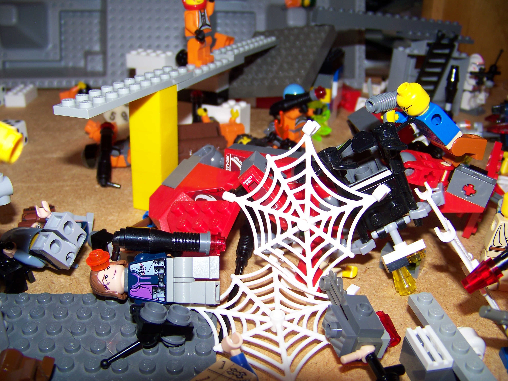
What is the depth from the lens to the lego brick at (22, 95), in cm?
42.0
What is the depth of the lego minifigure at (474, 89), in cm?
40.3
